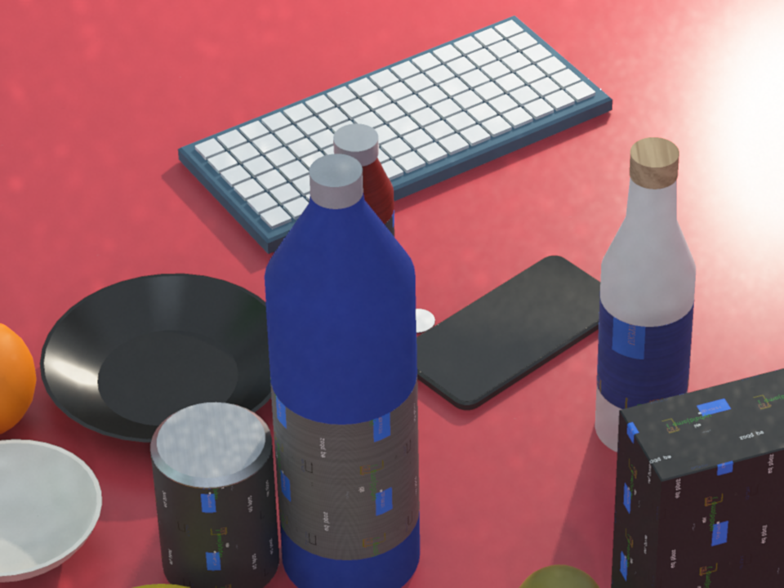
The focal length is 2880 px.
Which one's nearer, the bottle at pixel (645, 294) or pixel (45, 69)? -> It looks like the bottle at pixel (645, 294) is nearer.
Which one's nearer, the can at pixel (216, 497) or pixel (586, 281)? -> It looks like the can at pixel (216, 497) is nearer.
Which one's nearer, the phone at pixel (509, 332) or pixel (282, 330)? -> It looks like pixel (282, 330) is nearer.
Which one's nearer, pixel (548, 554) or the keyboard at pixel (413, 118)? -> It looks like pixel (548, 554) is nearer.
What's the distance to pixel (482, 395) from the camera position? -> Roughly 1.92 m.
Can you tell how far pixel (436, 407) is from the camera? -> Its depth is about 1.93 m.
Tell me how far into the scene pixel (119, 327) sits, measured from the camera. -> It's roughly 1.98 m from the lens.
